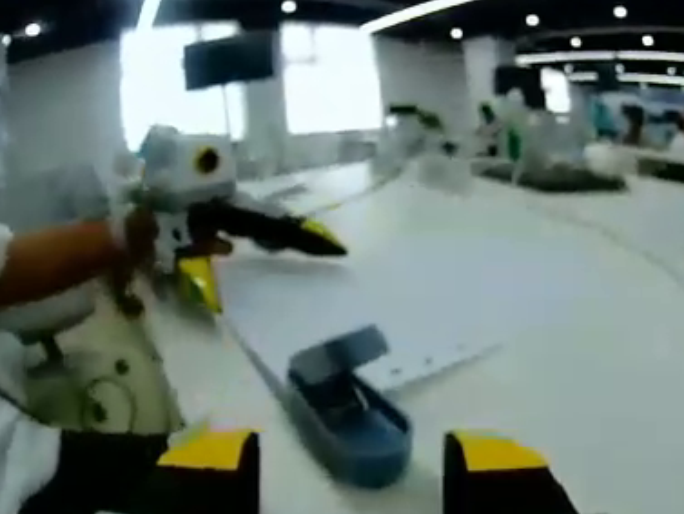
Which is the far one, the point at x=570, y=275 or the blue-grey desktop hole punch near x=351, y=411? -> the point at x=570, y=275
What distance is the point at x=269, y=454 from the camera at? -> approx. 0.139 m
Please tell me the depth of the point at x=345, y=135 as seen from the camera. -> approx. 4.937 m
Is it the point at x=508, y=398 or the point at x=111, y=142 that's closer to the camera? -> the point at x=508, y=398
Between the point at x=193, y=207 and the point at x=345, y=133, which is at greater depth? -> the point at x=345, y=133
